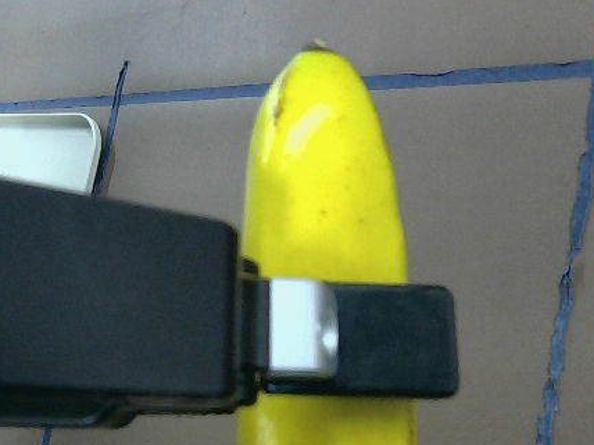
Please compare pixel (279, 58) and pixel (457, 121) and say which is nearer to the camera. Pixel (457, 121).
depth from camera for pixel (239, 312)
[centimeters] ~9.6 centimetres.
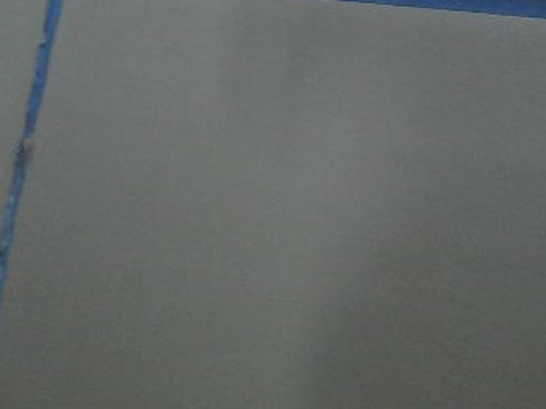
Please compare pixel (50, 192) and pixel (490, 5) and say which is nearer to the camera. Pixel (490, 5).
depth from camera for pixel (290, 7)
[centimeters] ~40.9 centimetres.
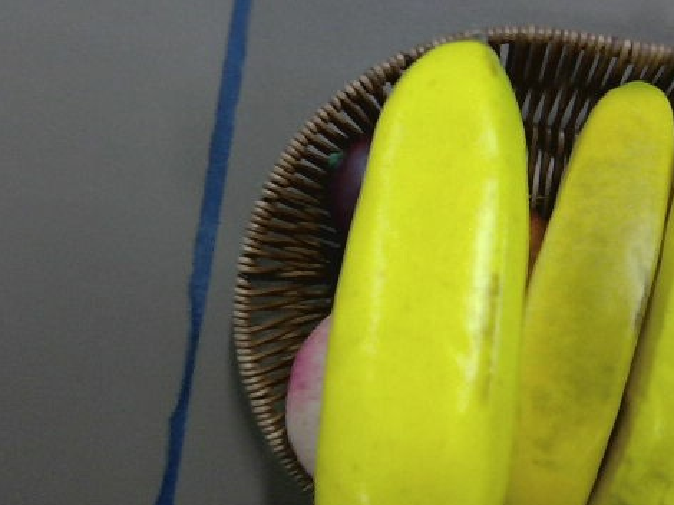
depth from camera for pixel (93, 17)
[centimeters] ~31.3 centimetres.
